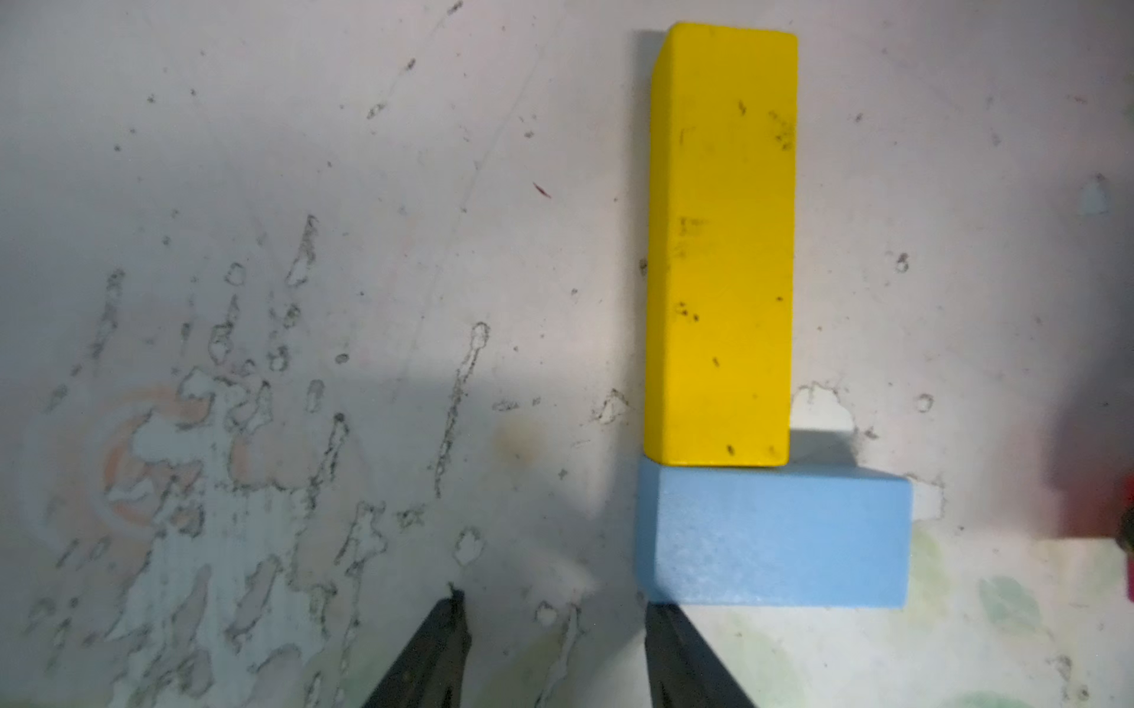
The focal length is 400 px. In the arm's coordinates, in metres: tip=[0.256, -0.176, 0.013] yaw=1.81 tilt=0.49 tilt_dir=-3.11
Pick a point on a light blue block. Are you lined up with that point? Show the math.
Light blue block: pixel (797, 534)
Where the gripper would land: (556, 588)
Error right in the picture ≈ 0.052 m
Error up in the picture ≈ 0.016 m
Picture right, in the arm's axes = (cos(yaw), sin(yaw)) = (cos(1.81), sin(1.81)) = (-0.237, 0.972)
Picture up, in the arm's axes = (-sin(yaw), cos(yaw)) = (-0.972, -0.237)
Move = error right · picture right + error up · picture up = 0.052 · (-0.237, 0.972) + 0.016 · (-0.972, -0.237) = (-0.028, 0.047) m
Target = tip + move = (0.256, -0.176) + (-0.028, 0.047) = (0.228, -0.129) m
Length of the move = √((-0.028)² + 0.047²) = 0.055 m
Lined up (within 0.02 m)? 0.055 ≥ 0.02, so no
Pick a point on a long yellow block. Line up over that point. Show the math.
Long yellow block: pixel (722, 101)
Where the gripper would land: (556, 588)
Error right in the picture ≈ 0.035 m
Error up in the picture ≈ 0.105 m
Picture right, in the arm's axes = (cos(yaw), sin(yaw)) = (cos(1.81), sin(1.81)) = (-0.237, 0.972)
Picture up, in the arm's axes = (-sin(yaw), cos(yaw)) = (-0.972, -0.237)
Move = error right · picture right + error up · picture up = 0.035 · (-0.237, 0.972) + 0.105 · (-0.972, -0.237) = (-0.110, 0.009) m
Target = tip + move = (0.256, -0.176) + (-0.110, 0.009) = (0.146, -0.167) m
Length of the move = √((-0.110)² + 0.009²) = 0.110 m
Lined up before the move (within 0.02 m)? 0.110 ≥ 0.02, so no
